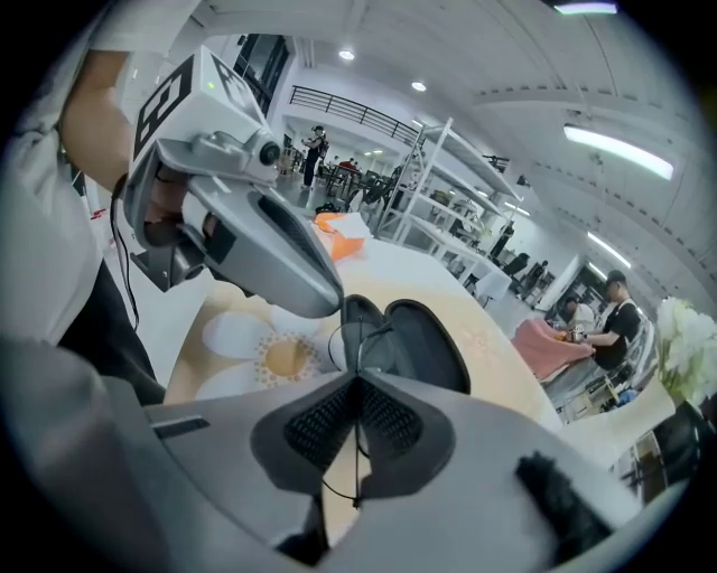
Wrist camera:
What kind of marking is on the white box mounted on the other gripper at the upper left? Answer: It has black-and-white square markers made of blocky shapes.
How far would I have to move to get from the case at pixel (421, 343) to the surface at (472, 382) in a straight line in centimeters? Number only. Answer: 11
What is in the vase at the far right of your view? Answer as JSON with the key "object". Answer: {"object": "white flowers"}
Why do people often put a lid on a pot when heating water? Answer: A lid traps heat and steam, so the water boils sooner.
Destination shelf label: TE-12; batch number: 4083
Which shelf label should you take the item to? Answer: The item should go to the shelf labelled TE-12.
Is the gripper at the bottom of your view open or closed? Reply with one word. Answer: Closed
